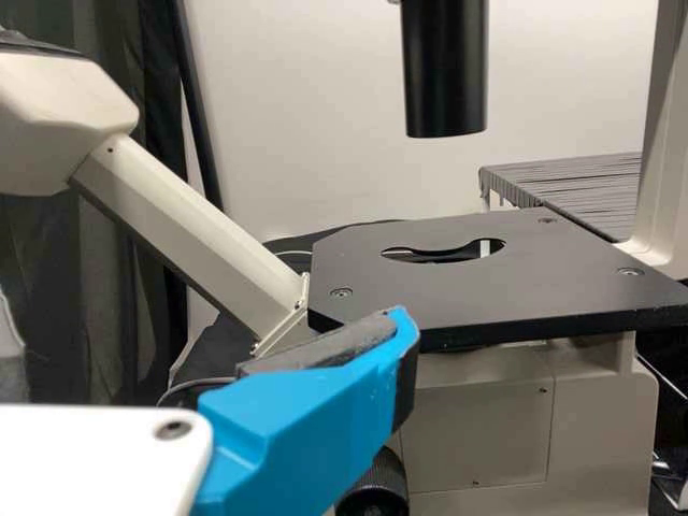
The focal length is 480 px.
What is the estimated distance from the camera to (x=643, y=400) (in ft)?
0.85
